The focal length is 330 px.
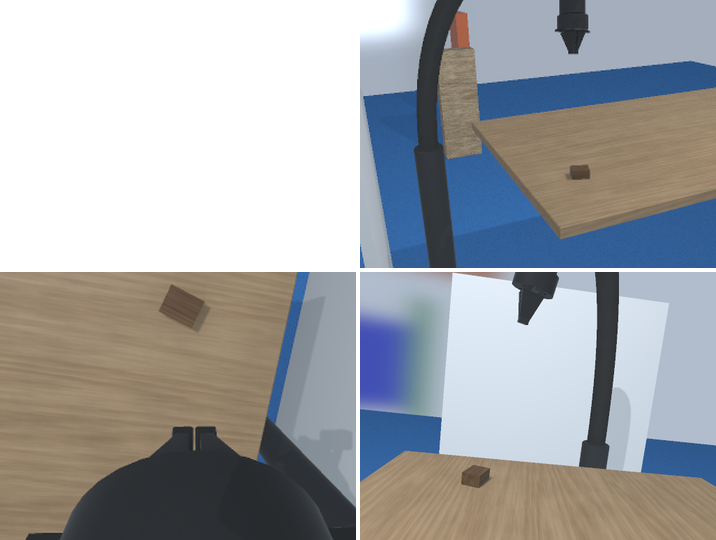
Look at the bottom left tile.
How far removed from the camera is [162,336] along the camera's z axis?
450mm

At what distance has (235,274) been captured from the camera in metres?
0.430

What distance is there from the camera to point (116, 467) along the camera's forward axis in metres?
0.504

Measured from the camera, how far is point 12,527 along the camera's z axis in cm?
52.2

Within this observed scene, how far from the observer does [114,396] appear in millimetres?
471

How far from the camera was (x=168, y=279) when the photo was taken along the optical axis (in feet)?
1.402

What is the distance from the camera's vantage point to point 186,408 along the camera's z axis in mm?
483
